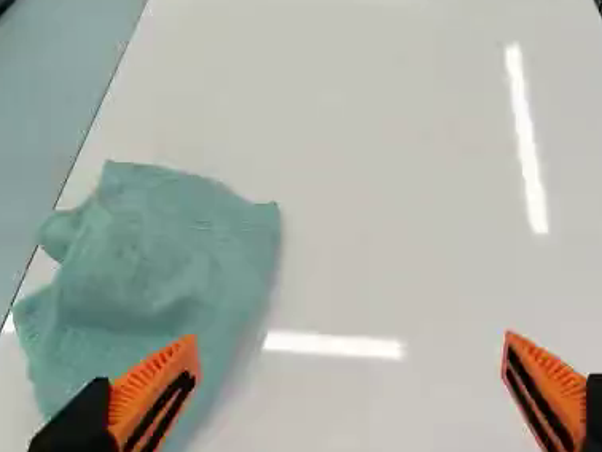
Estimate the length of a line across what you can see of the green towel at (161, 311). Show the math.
True size ~ 12.7 cm
Endpoints: (58, 273), (240, 341)
Apparent size = sqrt((240 - 58)**2 + (341 - 273)**2) = 194 px
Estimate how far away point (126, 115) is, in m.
0.410
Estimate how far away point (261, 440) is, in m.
0.258
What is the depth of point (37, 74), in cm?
150.8
